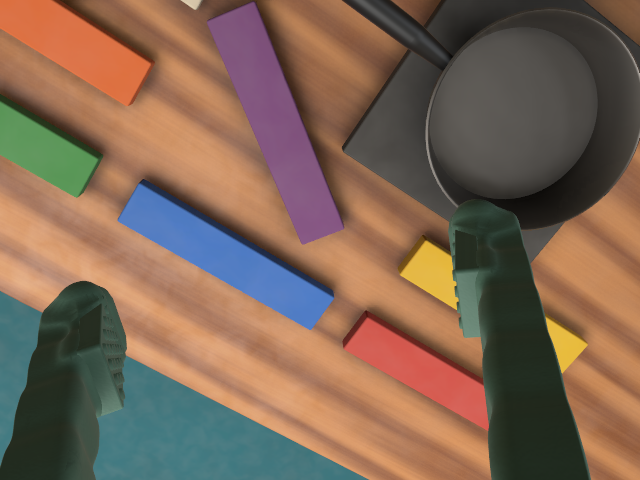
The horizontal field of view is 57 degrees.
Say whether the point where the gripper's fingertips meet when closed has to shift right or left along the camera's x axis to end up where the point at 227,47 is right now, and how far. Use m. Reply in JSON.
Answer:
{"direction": "left", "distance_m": 0.069}

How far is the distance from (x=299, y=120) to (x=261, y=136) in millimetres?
37

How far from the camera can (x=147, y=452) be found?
1.63 m

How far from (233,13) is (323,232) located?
0.695 ft

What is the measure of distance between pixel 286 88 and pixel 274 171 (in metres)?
0.08

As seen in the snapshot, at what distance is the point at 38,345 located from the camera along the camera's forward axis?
0.14 m

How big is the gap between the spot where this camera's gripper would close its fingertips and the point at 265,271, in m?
0.41

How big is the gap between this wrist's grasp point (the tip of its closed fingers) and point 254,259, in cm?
40.4

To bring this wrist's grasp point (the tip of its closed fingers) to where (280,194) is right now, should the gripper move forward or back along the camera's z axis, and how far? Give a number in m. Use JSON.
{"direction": "forward", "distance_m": 0.380}

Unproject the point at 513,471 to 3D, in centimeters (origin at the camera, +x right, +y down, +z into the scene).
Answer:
(2.5, 3.0, 7.7)

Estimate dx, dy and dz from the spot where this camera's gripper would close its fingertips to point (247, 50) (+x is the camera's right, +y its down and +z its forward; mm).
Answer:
(-52, -175, 334)

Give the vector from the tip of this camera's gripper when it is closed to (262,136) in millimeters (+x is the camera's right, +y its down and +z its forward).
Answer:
(-42, -105, 360)

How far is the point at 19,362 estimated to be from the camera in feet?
4.98

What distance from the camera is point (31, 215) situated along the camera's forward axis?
0.57 meters

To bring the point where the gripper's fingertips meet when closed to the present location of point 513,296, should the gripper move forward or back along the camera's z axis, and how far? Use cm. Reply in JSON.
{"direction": "back", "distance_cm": 5.4}

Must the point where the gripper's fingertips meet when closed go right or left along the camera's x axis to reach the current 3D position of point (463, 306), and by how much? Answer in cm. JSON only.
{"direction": "right", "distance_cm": 4.4}

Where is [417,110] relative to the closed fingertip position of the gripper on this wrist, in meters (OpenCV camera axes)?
(0.097, -0.126, 0.350)

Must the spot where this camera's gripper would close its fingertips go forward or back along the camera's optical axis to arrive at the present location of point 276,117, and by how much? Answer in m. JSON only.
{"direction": "forward", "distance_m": 0.355}

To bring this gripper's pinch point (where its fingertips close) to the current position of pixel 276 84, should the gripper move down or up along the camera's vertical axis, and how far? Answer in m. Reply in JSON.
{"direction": "up", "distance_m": 0.148}

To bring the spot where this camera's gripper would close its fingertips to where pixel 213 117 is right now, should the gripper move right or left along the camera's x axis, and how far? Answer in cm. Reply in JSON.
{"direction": "left", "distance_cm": 8.8}
